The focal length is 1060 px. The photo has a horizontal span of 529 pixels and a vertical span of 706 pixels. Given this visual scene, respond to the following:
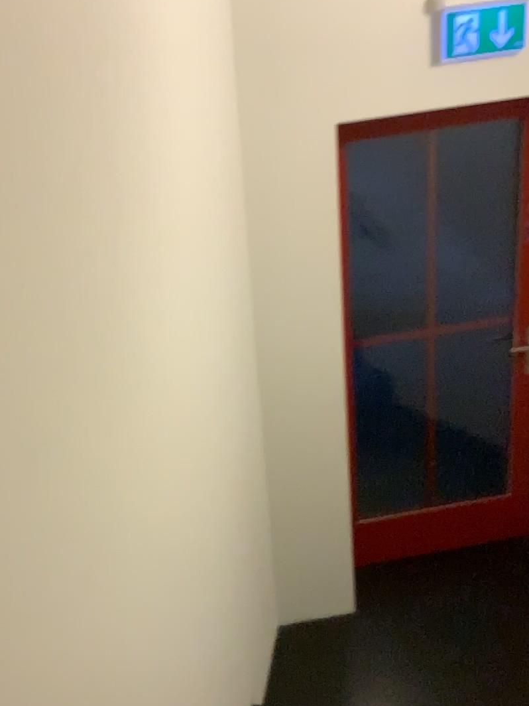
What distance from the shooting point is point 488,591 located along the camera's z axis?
4742 millimetres

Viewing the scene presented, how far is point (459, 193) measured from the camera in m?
4.55

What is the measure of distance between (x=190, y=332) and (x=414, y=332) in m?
1.92

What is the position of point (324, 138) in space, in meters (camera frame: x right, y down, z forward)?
(0.21, -0.76, 3.86)

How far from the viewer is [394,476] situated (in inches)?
195

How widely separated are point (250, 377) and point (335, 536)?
0.94m

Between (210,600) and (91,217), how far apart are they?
152 centimetres

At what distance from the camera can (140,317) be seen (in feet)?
8.04

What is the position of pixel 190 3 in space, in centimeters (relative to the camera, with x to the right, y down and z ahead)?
(-22, -103, 319)

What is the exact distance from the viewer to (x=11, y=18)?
1694mm

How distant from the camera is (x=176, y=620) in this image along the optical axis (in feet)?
9.17

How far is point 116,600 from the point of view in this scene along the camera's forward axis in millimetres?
2230

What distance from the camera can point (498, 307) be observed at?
474 cm

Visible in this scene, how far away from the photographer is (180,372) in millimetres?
2876

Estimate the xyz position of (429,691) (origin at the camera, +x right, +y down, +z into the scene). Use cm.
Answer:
(63, 129, 403)
